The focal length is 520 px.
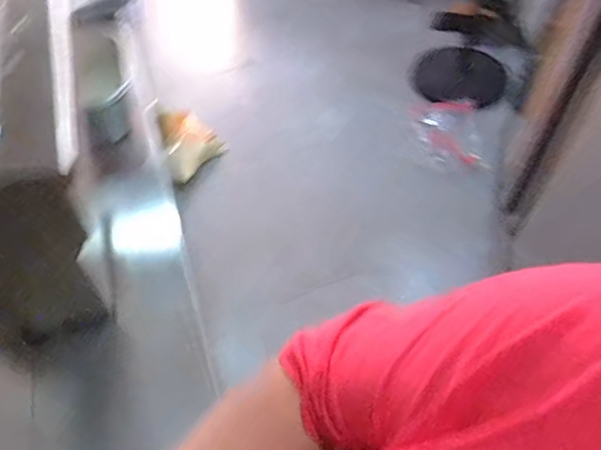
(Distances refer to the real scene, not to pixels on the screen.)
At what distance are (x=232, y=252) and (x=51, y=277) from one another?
809 mm

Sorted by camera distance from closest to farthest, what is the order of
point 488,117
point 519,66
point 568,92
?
point 568,92
point 488,117
point 519,66

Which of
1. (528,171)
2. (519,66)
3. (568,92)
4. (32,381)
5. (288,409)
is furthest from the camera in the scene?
(519,66)

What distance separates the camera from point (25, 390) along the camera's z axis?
658 millimetres

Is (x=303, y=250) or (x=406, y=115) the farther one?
(x=406, y=115)

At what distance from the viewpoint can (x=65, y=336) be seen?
69.3cm

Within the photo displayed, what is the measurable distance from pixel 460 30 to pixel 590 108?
111.1 centimetres

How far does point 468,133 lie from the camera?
1787 millimetres

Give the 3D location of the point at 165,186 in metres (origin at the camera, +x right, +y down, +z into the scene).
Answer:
(-0.233, -0.067, 0.878)

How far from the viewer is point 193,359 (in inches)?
29.35

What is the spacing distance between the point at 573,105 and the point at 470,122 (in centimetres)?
54.3

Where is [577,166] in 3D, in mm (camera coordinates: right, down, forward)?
(732, -155, 1400)

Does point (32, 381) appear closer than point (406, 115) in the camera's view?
Yes

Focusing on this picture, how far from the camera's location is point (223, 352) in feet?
4.324

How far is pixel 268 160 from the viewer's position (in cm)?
201.3

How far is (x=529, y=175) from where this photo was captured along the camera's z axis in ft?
4.885

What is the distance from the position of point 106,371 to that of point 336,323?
471 millimetres

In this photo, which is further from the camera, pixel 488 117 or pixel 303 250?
pixel 488 117

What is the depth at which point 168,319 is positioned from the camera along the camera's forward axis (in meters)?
0.742

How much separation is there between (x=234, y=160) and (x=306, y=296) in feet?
2.234

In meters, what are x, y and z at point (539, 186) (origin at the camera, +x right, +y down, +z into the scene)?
(0.678, -0.109, 1.502)

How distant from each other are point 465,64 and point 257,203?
0.988 meters

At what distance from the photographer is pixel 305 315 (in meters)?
1.450
